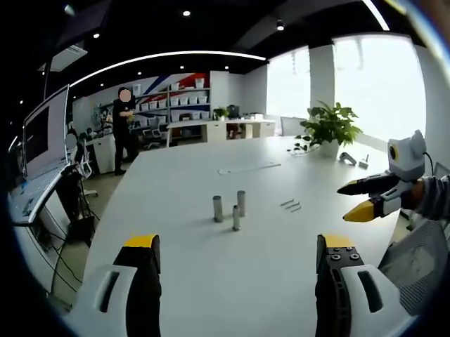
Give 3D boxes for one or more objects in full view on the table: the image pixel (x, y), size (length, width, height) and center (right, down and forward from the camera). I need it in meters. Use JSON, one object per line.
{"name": "silver metal cylinder", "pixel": [236, 225], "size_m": [0.016, 0.010, 0.053], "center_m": [0.023, 0.110, 0.304]}

